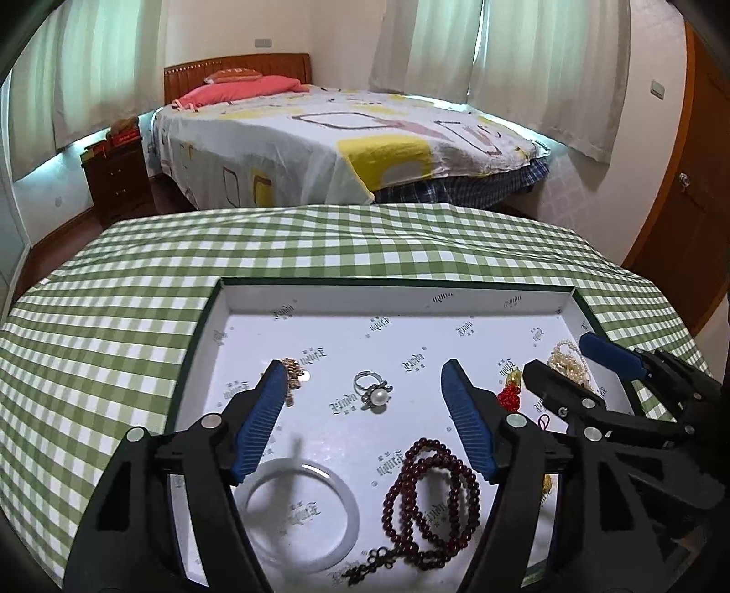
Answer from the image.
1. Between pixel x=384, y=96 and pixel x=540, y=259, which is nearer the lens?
Pixel x=540, y=259, it seems.
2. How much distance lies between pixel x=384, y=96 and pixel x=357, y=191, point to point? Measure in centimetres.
roughly 153 centimetres
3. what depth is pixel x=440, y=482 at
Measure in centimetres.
Maybe 13 centimetres.
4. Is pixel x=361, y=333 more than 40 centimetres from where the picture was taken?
No
